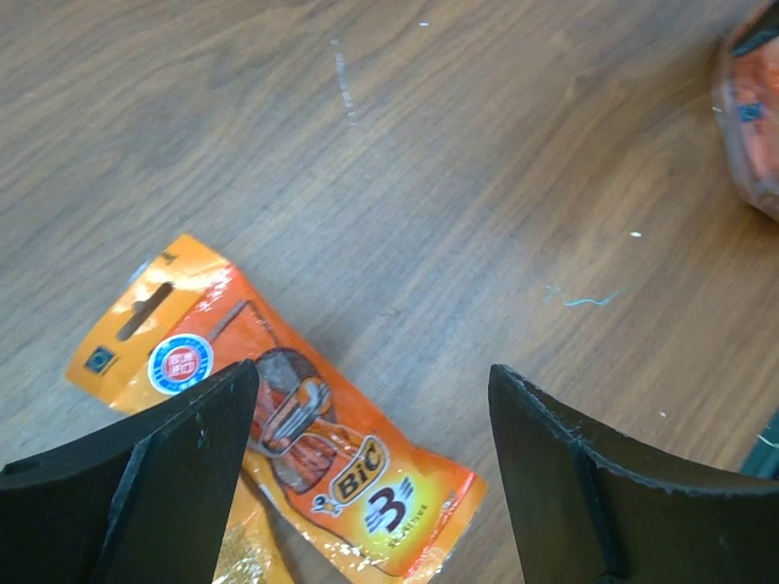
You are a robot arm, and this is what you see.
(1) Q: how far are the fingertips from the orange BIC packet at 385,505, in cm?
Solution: 8.9
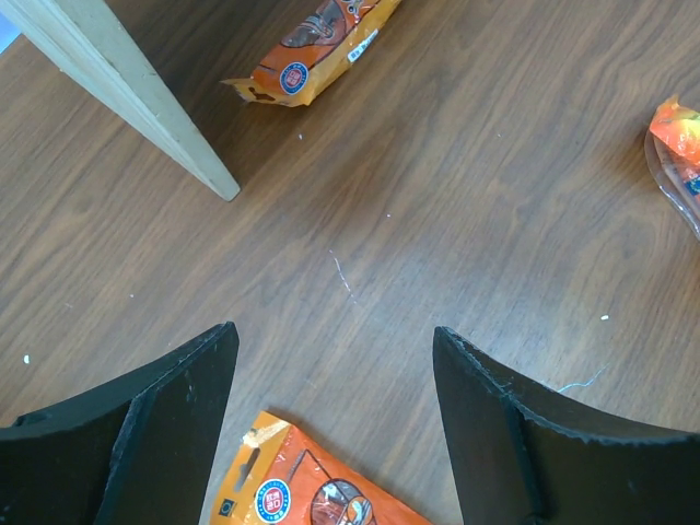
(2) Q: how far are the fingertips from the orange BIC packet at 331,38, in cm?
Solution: 27.5
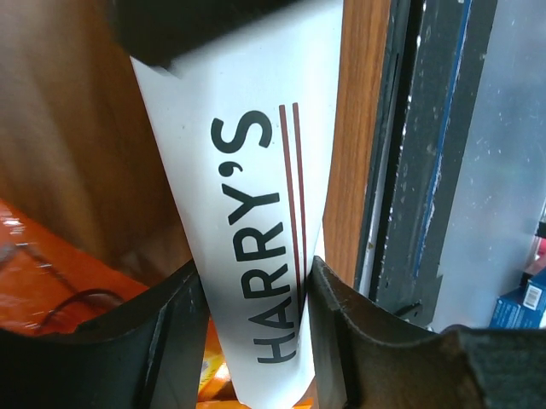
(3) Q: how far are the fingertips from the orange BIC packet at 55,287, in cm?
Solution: 7.6
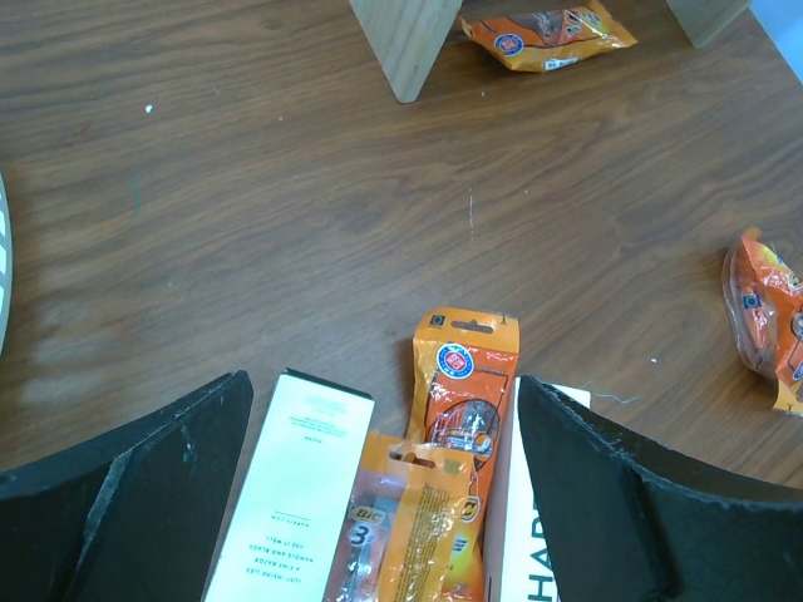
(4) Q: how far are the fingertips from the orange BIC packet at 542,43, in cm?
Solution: 40.1
